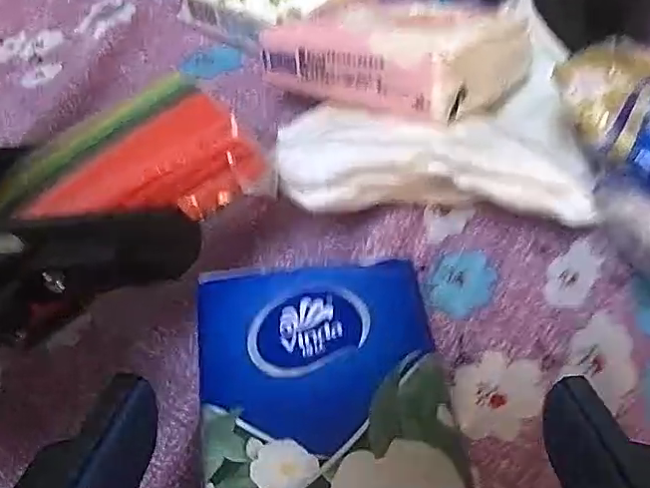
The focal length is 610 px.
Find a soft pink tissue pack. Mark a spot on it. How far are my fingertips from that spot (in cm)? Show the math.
Where the fingertips would meet: pixel (351, 385), depth ≈ 12.9 cm
Soft pink tissue pack: pixel (420, 60), depth ≈ 16.4 cm
Ahead = object depth - fingertip depth = 16.4 - 12.9 = 3.5 cm
Right of the fingertips ≈ 1.9 cm
Down from the fingertips ≈ -7.9 cm
Total distance = √(ahead² + right² + down²) = √(3.5² + 1.9² + (-7.9)²) = 8.8 cm
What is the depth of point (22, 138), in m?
0.239
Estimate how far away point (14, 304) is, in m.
0.106
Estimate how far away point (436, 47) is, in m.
0.162
